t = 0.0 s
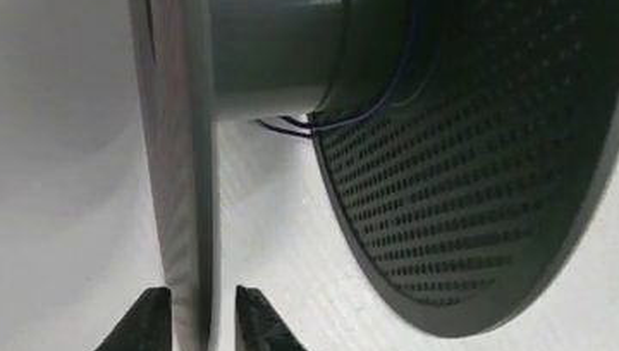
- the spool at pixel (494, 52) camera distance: 0.153 m
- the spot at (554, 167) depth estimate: 0.138 m
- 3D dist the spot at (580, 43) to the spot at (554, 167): 0.022 m
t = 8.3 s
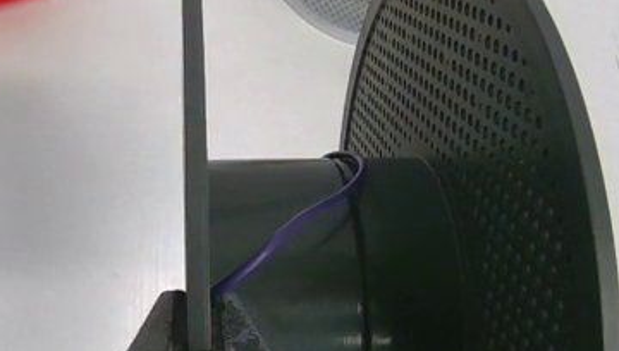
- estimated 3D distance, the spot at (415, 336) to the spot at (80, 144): 0.327 m
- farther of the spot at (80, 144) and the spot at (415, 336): the spot at (80, 144)
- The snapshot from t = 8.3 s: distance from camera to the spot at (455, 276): 0.173 m
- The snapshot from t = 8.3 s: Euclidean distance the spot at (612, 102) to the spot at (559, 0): 0.096 m
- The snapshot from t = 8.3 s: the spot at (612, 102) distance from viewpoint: 0.661 m
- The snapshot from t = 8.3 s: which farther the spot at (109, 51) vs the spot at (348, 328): the spot at (109, 51)
